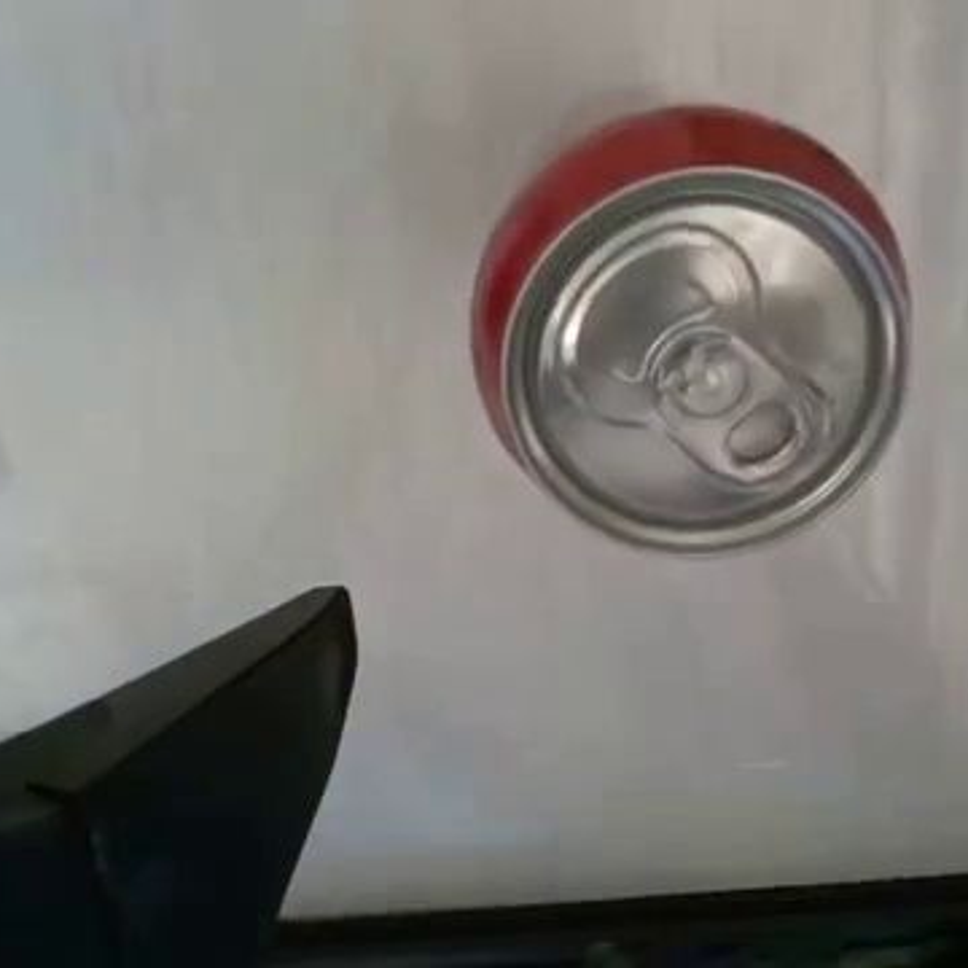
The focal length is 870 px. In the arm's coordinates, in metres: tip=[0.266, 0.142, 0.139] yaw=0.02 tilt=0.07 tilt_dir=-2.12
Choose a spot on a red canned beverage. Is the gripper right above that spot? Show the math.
Red canned beverage: at (689, 307)
Going straight down, the gripper lands at: (677, 547)
Gap right in the image ≈ 0.000 m
Gap up in the image ≈ 0.035 m
Image right, in the arm's axes = (cos(yaw), sin(yaw)) = (cos(0.02), sin(0.02)) = (1.000, 0.020)
Image up, in the arm's axes = (-sin(yaw), cos(yaw)) = (-0.020, 1.000)
Move = gap right × image right + gap up × image up = 0.000 × (1.000, 0.020) + 0.035 × (-0.020, 1.000) = (-0.001, 0.035) m
Target = tip + move = (0.266, 0.142) + (-0.001, 0.035) = (0.265, 0.177) m
Length of the move = √((-0.001)² + 0.035²) = 0.035 m
Lined up (within 0.02 m)? 0.035 ≥ 0.02, so no
